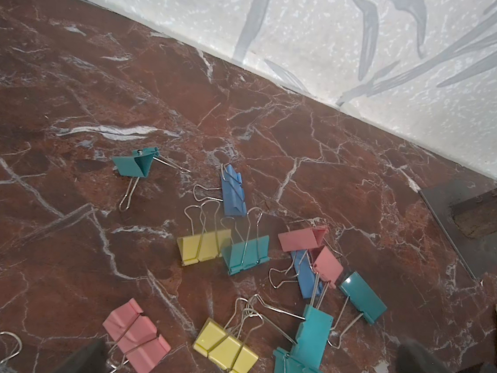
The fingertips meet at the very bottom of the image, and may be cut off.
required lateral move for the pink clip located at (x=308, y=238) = right
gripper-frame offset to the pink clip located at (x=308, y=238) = right: 6.1 centimeters, then down: 9.3 centimeters, then forward: 19.0 centimeters
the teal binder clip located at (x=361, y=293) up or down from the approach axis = down
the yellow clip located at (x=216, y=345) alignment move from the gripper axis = left: 2.7 centimeters, then down: 13.3 centimeters
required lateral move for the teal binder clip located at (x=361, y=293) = right
